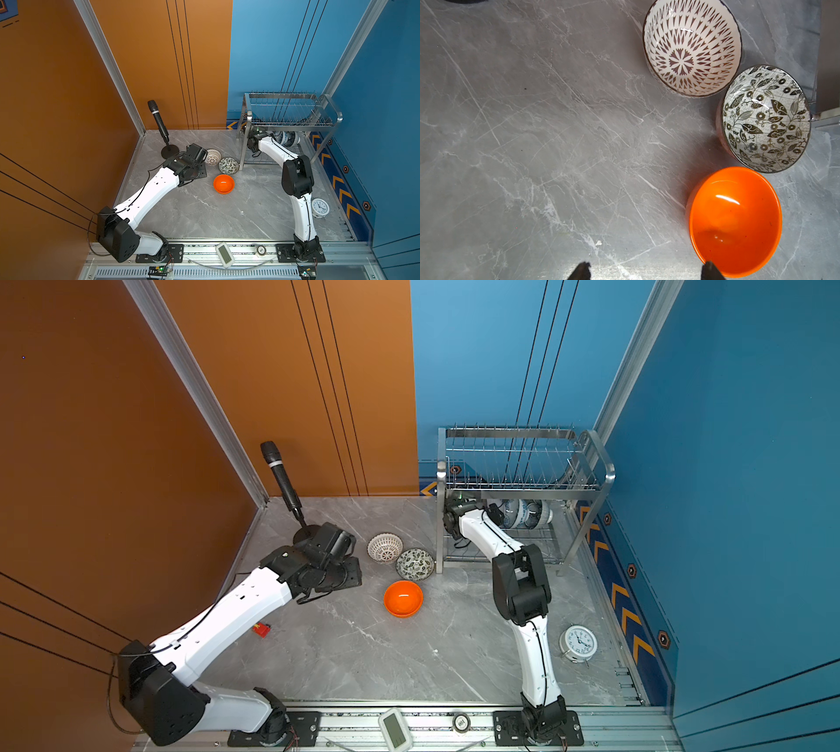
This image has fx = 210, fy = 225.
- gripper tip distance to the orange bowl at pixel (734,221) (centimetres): 21
